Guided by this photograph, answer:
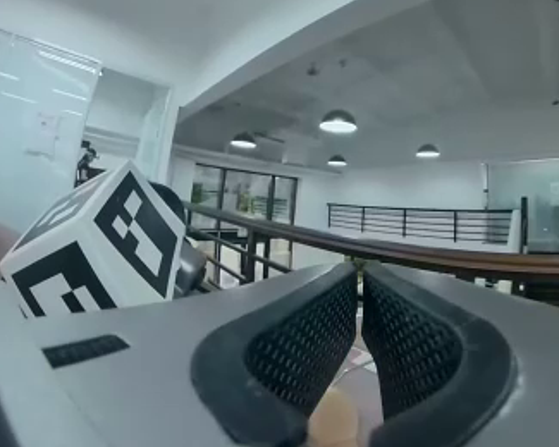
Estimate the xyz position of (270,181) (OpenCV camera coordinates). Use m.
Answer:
(-0.279, -1.239, 7.924)

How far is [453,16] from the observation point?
1.893 m

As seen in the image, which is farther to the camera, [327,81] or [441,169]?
[441,169]

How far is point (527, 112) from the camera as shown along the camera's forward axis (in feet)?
11.371

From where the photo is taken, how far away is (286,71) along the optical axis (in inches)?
157.84

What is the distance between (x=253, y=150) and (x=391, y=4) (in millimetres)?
5709

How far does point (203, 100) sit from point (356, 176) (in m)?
5.704

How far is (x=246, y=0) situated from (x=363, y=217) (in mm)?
6563

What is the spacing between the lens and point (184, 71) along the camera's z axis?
3159 millimetres

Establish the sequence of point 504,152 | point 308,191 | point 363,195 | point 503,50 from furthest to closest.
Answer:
point 308,191, point 363,195, point 504,152, point 503,50

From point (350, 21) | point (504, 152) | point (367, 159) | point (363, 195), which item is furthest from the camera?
point (363, 195)

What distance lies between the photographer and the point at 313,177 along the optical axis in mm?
8211

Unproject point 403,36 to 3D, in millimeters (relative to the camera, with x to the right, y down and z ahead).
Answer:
(1558, -2438, 2537)

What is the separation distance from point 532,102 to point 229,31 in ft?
19.499

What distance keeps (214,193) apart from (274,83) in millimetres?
3719

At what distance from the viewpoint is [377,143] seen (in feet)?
20.926

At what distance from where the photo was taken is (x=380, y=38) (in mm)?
2676

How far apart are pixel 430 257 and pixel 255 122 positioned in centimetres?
609.5

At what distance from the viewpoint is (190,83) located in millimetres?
3198

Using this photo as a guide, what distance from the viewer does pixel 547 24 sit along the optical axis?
1.386 m

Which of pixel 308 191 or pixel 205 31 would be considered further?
pixel 308 191

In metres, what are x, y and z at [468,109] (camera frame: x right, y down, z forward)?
(4.223, -2.395, 4.377)

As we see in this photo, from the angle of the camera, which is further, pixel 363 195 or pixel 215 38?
pixel 363 195
